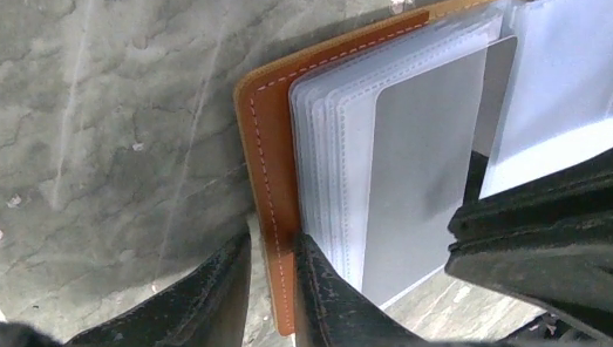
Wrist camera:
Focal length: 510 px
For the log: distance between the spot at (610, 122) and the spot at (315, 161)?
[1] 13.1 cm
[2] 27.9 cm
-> [1] 13.1 cm
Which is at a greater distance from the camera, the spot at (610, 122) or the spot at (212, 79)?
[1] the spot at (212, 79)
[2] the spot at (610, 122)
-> [2] the spot at (610, 122)
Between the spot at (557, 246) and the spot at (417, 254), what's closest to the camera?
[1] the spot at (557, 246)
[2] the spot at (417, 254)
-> [1] the spot at (557, 246)
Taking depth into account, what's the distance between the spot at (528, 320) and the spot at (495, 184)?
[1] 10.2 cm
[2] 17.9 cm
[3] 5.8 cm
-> [2] 17.9 cm
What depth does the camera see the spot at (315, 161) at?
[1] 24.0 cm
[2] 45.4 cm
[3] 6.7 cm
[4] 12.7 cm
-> [4] 12.7 cm
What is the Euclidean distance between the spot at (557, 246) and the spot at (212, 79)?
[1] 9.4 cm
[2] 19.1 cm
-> [1] 9.4 cm
